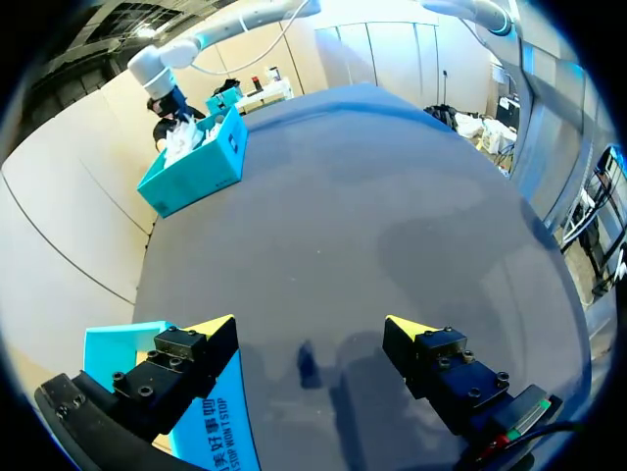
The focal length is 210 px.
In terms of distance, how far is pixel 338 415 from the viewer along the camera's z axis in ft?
0.613

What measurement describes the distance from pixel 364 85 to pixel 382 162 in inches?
29.11

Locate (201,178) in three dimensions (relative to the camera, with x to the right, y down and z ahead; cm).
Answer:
(-28.9, -16.4, 47.3)

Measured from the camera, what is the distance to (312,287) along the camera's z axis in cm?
30.0

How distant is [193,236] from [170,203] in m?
0.179

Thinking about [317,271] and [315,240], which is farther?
[315,240]

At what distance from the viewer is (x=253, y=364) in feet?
0.818

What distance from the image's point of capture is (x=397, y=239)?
307 mm

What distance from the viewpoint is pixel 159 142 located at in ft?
4.101

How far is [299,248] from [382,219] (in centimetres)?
14.9

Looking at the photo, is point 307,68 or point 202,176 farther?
point 307,68

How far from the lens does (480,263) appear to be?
0.799 ft

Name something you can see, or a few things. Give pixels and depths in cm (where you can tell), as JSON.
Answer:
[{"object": "teal shoebox", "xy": [201, 176], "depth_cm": 46.8}, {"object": "dark table", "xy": [372, 217], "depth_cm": 34.4}, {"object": "teal box", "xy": [119, 343]}, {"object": "white shoe", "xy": [181, 142], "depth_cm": 50.9}]

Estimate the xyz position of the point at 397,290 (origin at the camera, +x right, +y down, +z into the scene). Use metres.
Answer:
(0.119, 0.069, 0.264)

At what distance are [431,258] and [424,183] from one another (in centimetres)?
16.9

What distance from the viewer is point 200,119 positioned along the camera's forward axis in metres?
1.496

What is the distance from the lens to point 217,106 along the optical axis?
1.441 meters

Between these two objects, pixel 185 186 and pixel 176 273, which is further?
pixel 185 186
